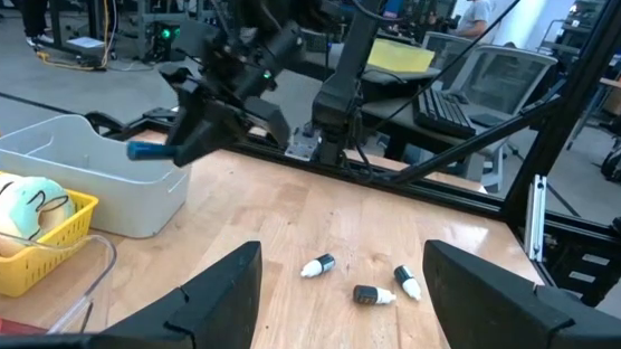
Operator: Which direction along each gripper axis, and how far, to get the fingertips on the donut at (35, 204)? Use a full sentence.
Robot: Go 26.3 cm to the left, 7.0 cm down and 20.9 cm forward.
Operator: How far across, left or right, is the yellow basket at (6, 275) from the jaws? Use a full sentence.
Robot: To be in line with the yellow basket at (6, 275), the fingertips should slide 27.3 cm to the left.
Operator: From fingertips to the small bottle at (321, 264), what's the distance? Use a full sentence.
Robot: Distance from the claw tips to the small bottle at (321, 264) is estimated at 34.3 cm.
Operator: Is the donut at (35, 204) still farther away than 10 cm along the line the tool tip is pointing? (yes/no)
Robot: Yes.
